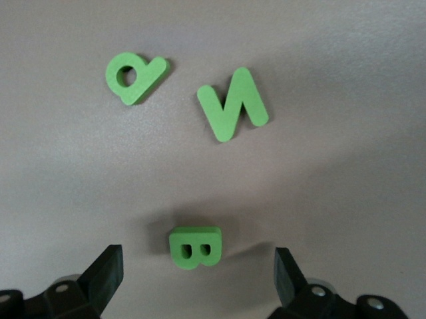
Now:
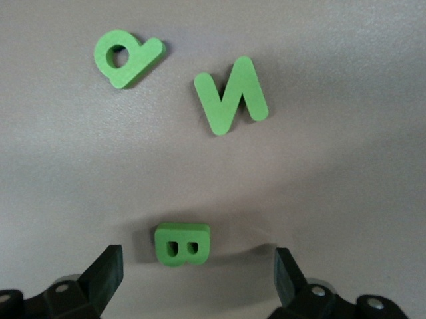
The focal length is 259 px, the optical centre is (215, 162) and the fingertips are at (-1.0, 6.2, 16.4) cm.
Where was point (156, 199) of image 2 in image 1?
[168, 205]
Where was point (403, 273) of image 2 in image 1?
[415, 268]
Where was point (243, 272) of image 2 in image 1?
[255, 271]
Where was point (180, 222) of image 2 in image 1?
[193, 225]
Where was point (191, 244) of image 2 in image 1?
[203, 246]
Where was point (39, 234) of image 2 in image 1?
[65, 243]
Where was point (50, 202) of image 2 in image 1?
[73, 212]
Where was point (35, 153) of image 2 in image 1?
[58, 168]
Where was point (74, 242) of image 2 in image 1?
[96, 249]
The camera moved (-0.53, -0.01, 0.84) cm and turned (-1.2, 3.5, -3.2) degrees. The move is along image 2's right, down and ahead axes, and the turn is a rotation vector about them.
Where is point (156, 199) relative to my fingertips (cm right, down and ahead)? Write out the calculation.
In image 1: (168, 205)
Lens distortion: small
With the camera's turn undone = (168, 205) rotated by (1.2, -3.5, 3.2) degrees = (149, 197)
Shift in x = 149 - 156 = -7 px, too small to triangulate
Depth by eye ≈ 14.9 cm
Right of the camera = (x - centre x) · depth / focal length = (156 - 215) · 14.9 / 259 = -3.4 cm
Down from the camera = (y - centre y) · depth / focal length = (199 - 162) · 14.9 / 259 = 2.1 cm
From the fingertips = (right, down, depth) - fingertips = (-3.4, 2.1, 14.9) - (-1.0, 6.2, 16.4) = (-2.4, -4.1, -1.5) cm
Between the fingers? no
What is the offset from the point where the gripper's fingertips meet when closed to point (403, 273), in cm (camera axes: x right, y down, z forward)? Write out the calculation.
In image 1: (415, 268)
Lens distortion: small
With the camera's turn undone = (415, 268) rotated by (1.2, -3.5, 3.2) degrees = (384, 267)
Shift in x = 384 - 403 = -19 px
Pixels from centre = 384 - 215 = 169 px
Depth = (focal length · move right - pixels from centre · move ahead) / shift = (259 · (-0.53) - 169 · 0.84) / (-19) = (-137.27 - 141.96) / (-19) = -279.23 / (-19) = 14.7 cm
Right of the camera ≈ 10.8 cm
Down from the camera ≈ 6.4 cm
From the fingertips = (right, down, depth) - fingertips = (10.8, 6.4, 14.7) - (-1.0, 6.2, 16.4) = (11.8, 0.2, -1.7) cm
Between the fingers? no
